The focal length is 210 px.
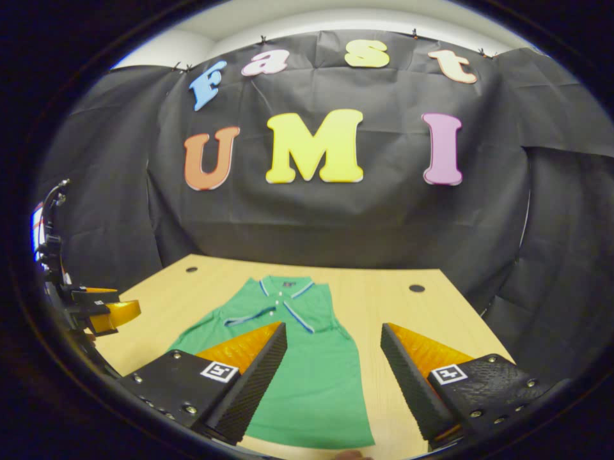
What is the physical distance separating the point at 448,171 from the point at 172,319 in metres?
1.01

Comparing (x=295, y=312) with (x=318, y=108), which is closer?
(x=295, y=312)

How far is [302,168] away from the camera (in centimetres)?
70.3

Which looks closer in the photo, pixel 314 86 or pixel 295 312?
pixel 295 312

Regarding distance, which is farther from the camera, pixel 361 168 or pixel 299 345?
pixel 361 168

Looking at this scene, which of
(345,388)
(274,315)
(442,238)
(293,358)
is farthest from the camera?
(442,238)

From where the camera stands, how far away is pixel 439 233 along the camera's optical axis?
63.2 centimetres

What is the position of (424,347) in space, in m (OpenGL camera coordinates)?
(0.067, -0.080, -0.088)

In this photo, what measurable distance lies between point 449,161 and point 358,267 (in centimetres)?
56.5

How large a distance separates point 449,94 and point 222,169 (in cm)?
100.5

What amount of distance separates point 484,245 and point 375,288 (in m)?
0.50

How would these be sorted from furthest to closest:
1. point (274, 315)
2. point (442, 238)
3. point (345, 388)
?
1. point (442, 238)
2. point (274, 315)
3. point (345, 388)

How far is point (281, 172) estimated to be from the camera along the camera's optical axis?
0.72 meters

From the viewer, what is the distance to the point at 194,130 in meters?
0.74

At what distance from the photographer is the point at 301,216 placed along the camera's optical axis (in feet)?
2.38

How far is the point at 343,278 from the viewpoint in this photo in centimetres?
65.0

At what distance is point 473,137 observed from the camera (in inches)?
20.07

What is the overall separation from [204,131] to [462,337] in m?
1.21

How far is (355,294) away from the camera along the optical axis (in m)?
0.55

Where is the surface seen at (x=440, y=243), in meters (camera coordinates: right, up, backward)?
(0.490, -0.056, -0.639)

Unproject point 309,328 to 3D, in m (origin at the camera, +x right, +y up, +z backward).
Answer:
(-0.002, -0.251, -0.417)

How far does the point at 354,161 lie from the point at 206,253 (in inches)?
29.93

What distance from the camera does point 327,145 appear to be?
26.31 inches
